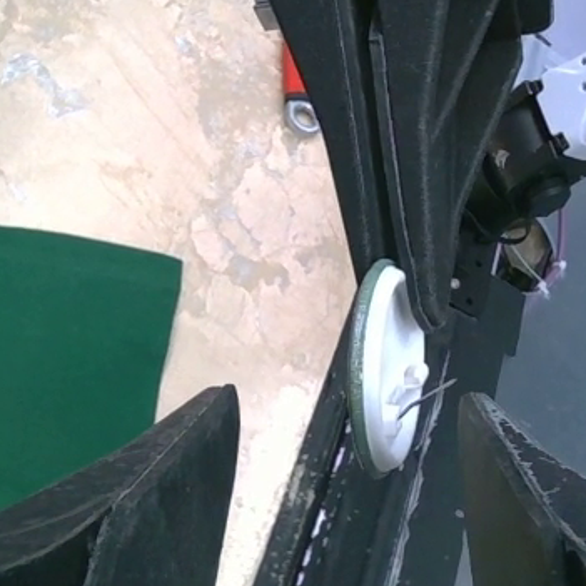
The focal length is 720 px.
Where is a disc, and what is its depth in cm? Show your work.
Position in the image: (386, 338)
Opposite edges: (382, 475), (394, 266)
Span in pixels = sqrt((394 - 382)^2 + (475 - 266)^2) = 209 px
True span: about 4.0 cm
Distance = focal length * true span / span in pixels = 720 * 4.0 / 209 = 13.8 cm
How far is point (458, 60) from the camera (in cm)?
15.4
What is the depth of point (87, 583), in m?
0.070
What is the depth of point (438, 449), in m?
0.537
